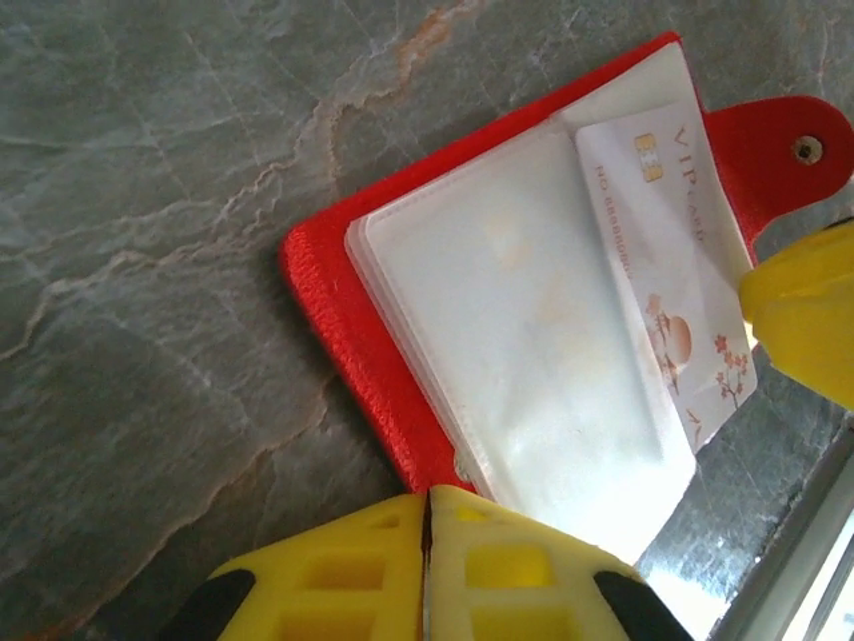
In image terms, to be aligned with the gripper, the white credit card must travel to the left.
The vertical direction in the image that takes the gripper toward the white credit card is up.
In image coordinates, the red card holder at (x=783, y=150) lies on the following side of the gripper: right.
